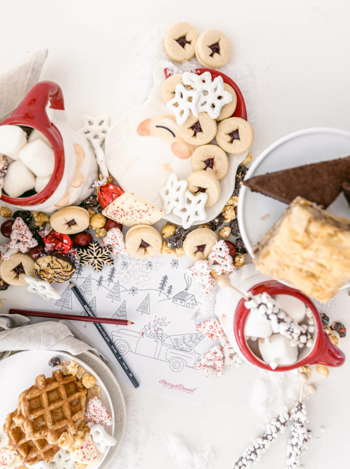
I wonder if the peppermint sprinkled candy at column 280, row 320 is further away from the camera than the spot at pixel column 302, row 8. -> no
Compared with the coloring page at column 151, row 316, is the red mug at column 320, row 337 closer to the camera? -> yes
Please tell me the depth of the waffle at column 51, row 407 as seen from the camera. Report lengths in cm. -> 63.1cm
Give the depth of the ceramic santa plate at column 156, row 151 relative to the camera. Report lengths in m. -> 0.660m
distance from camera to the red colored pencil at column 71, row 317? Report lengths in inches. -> 26.9in
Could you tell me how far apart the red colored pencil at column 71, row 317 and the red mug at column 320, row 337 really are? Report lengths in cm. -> 33.9cm
